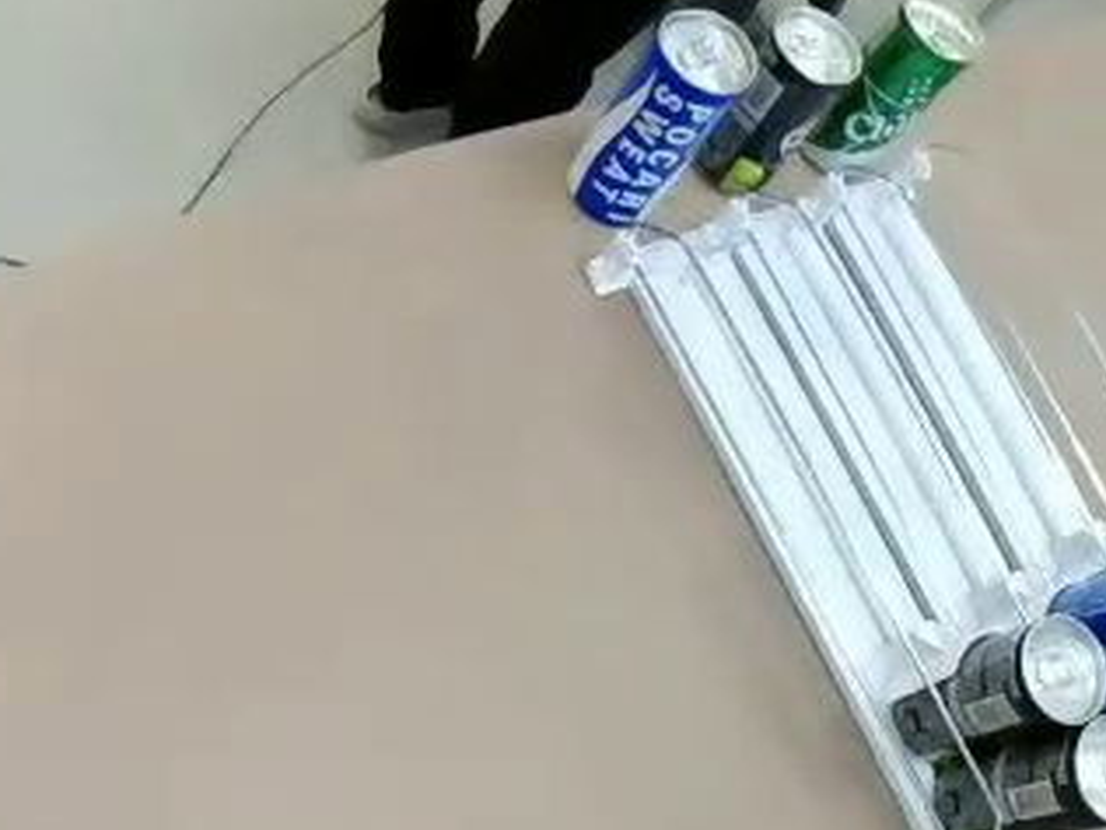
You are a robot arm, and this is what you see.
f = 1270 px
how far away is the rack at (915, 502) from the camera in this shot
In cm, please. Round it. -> 71 cm
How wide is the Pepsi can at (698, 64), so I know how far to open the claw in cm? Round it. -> 5 cm
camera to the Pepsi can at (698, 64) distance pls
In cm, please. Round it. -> 58 cm
